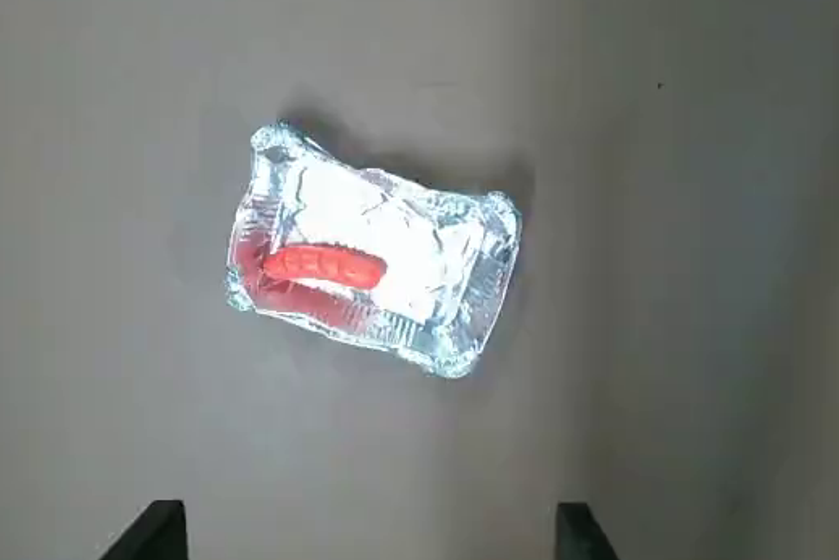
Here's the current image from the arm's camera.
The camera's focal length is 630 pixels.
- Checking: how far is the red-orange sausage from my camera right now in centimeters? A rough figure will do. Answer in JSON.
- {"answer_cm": 53}
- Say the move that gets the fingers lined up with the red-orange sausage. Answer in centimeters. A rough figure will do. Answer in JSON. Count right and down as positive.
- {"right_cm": -5, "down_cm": -4}
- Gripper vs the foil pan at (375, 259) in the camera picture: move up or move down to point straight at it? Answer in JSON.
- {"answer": "up"}
